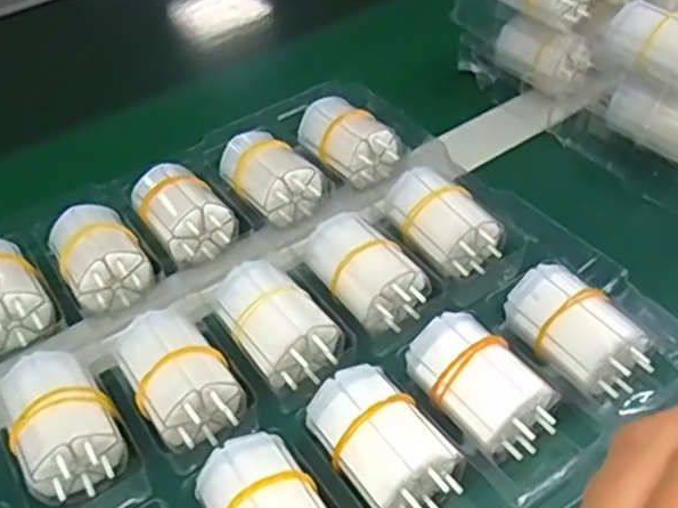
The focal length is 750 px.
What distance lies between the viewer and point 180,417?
31.4cm

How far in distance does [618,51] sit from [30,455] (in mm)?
366

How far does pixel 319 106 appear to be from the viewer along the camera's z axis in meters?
0.454

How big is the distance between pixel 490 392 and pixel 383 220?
0.421ft

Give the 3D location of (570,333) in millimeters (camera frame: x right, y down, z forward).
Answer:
(99, 34, 319)

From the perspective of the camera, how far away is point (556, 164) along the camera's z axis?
45.2 centimetres

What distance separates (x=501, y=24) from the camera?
49.1 centimetres

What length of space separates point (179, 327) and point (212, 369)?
0.120 ft

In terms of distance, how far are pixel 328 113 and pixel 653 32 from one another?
0.187m

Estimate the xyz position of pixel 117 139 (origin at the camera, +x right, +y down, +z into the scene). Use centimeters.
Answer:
(-23.9, -12.4, 82.8)

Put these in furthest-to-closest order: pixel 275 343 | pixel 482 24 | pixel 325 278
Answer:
pixel 482 24, pixel 325 278, pixel 275 343

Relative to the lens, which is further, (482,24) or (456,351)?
(482,24)

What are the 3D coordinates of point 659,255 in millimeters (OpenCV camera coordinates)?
(176, 1, 408)

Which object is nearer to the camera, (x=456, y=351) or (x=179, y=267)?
(x=456, y=351)

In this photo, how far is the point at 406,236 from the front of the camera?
1.275ft

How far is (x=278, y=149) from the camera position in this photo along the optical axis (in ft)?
1.421

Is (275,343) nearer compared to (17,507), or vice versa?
(17,507)

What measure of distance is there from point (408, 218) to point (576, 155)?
0.425 feet

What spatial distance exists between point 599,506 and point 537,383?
17.1cm

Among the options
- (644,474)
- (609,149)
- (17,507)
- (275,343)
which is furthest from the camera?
(609,149)

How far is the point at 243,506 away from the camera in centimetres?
27.3

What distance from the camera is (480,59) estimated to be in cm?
49.8

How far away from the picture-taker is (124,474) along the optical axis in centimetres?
31.8
